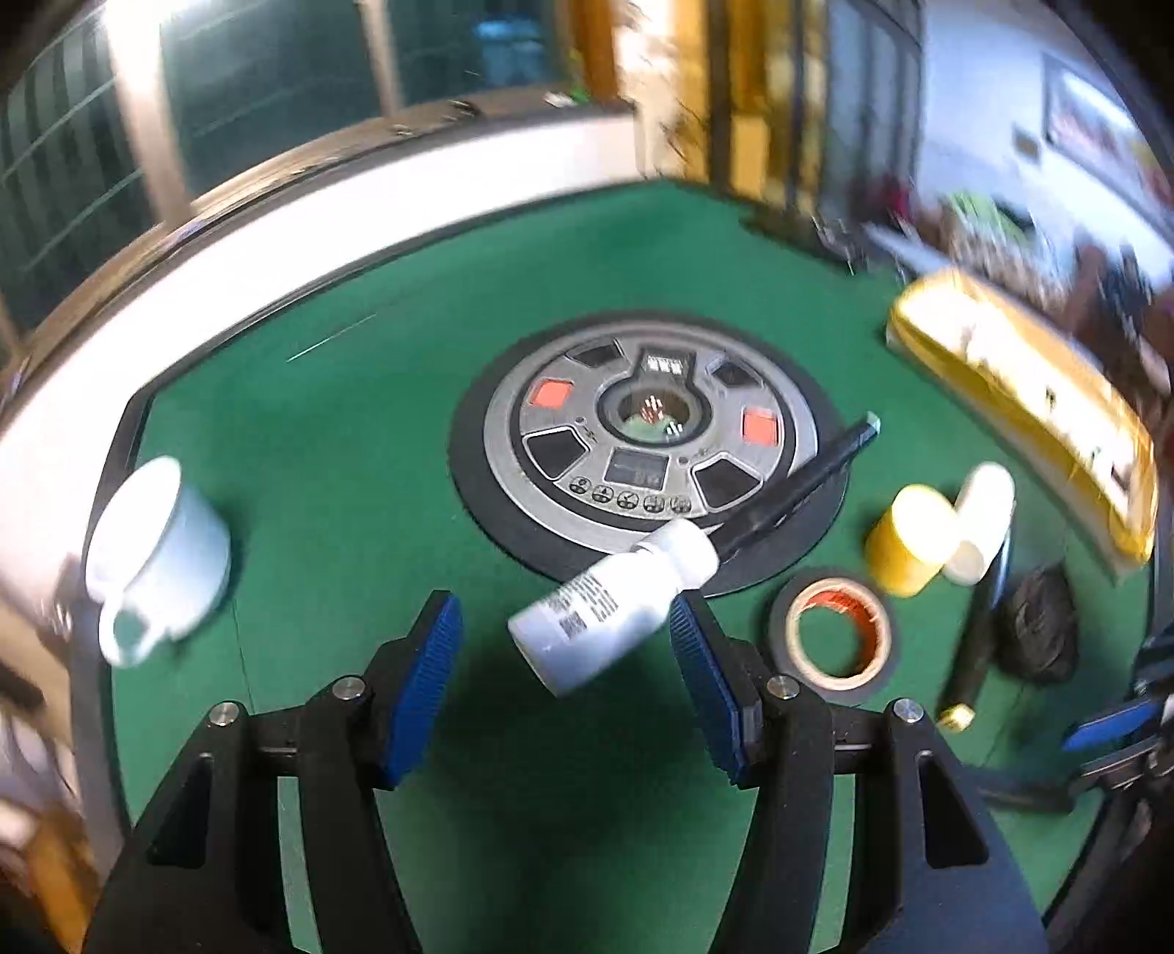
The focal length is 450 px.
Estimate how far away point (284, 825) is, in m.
0.12
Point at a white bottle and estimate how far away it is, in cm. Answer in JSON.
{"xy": [572, 634], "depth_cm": 14.4}
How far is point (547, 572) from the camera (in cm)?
19.1
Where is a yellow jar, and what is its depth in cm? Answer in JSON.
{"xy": [910, 541], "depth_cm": 14.6}
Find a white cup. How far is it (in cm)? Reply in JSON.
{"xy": [177, 544], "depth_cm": 15.2}
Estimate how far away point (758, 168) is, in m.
1.16
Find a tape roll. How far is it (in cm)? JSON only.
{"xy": [829, 588], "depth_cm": 15.6}
